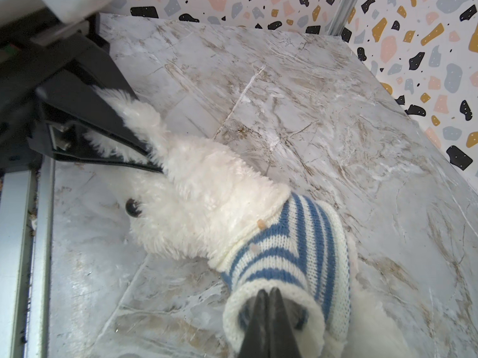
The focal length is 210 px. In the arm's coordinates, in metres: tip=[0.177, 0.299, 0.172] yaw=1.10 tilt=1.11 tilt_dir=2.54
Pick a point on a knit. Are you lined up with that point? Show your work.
Knit: pixel (293, 257)
Going straight down, the gripper lands at: (226, 325)
Error right in the image ≈ 0.018 m
Error up in the image ≈ 0.022 m
Image right, in the arm's axes = (cos(yaw), sin(yaw)) = (cos(1.10), sin(1.10)) = (0.454, 0.891)
Image up, in the arm's axes = (-sin(yaw), cos(yaw)) = (-0.891, 0.454)
Move = error right * image right + error up * image up = 0.018 * (0.454, 0.891) + 0.022 * (-0.891, 0.454) = (-0.011, 0.026) m
New position = tip + move = (0.177, 0.299) + (-0.011, 0.026) = (0.166, 0.325) m
Distance to move = sqrt((-0.011)^2 + 0.026^2) = 0.028 m
Lined up (within 0.02 m)? 0.028 >= 0.02, so no
